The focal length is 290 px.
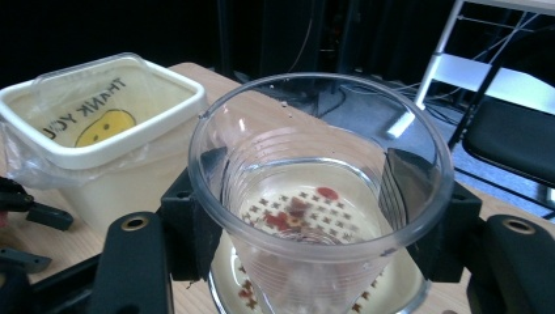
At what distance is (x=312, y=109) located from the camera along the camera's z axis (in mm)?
144

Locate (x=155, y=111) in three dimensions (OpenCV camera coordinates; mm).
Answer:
(-170, -63, 396)

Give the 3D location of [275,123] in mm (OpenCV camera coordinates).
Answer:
(-1, -17, 146)

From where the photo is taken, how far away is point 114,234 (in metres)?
0.067

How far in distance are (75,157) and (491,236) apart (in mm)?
258

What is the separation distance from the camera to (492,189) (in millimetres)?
1265

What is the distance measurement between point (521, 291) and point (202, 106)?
0.952 ft

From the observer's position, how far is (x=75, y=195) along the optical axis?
27.8 centimetres

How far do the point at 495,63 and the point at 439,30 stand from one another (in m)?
1.199

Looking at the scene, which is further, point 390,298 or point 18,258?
point 18,258

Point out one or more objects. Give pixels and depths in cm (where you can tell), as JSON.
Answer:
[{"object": "cream square bin", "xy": [164, 123], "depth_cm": 26.7}, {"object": "clear plastic cup", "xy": [314, 162]}, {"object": "cream perforated container", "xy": [130, 183], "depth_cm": 26.9}]

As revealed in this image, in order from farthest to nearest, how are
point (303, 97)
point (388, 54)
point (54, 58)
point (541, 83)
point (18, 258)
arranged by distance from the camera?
point (388, 54)
point (541, 83)
point (54, 58)
point (18, 258)
point (303, 97)

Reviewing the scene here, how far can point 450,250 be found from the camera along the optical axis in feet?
0.258

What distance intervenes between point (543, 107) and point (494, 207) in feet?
4.688

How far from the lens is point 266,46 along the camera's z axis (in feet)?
4.948

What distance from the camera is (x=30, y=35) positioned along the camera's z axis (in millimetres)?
1017

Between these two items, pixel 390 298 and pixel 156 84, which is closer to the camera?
pixel 390 298

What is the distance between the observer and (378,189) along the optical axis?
5.43 inches
